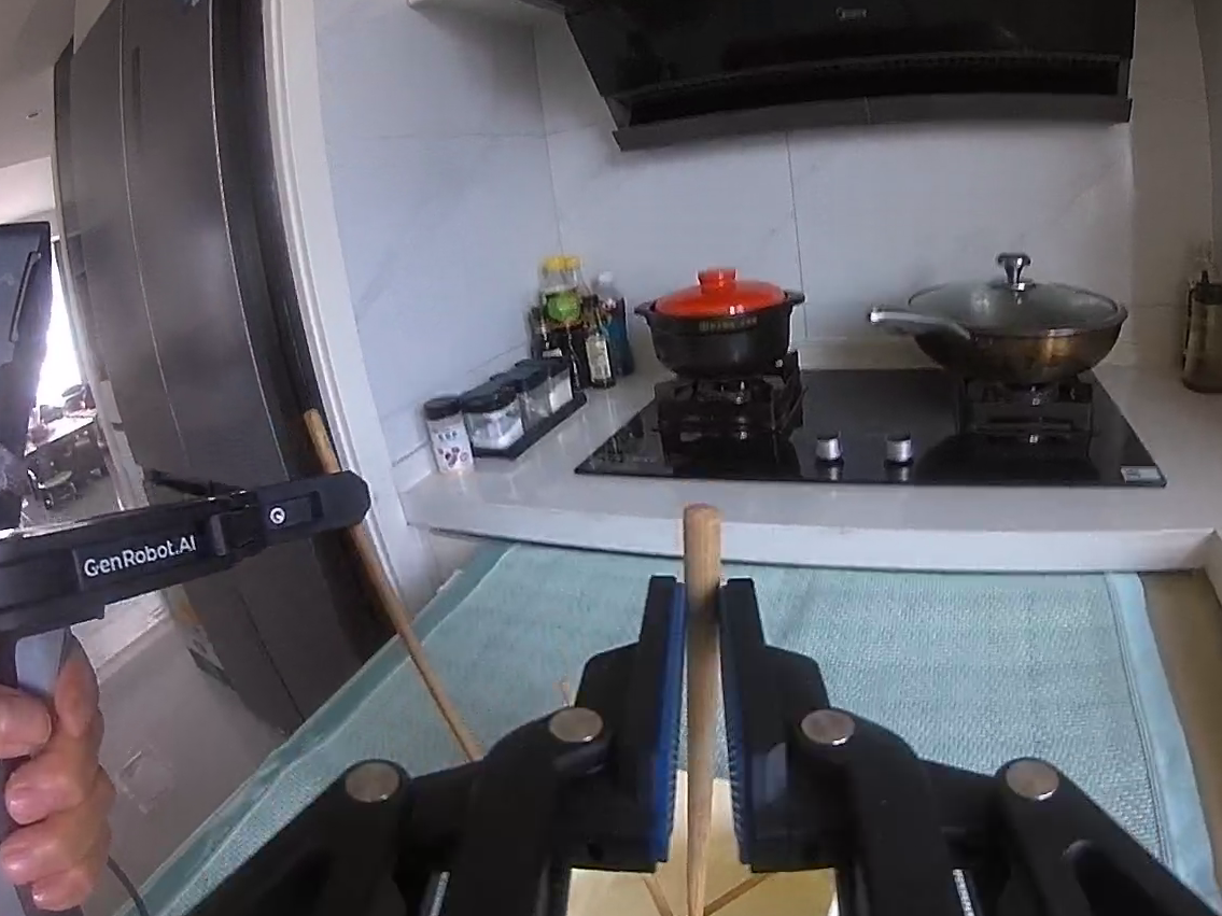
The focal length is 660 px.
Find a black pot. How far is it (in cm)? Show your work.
Location: (746, 342)
Edge pixels: (653, 342), (789, 332)
Span in pixels = √((789 - 653)² + (342 - 332)²) = 136 px
Actual span ≈ 19.9 cm
Depth = focal length × actual span / span in pixels = 660 × 19.9 / 136 = 96.6 cm
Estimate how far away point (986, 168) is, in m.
1.006
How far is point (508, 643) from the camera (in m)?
0.648
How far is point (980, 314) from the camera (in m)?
0.762
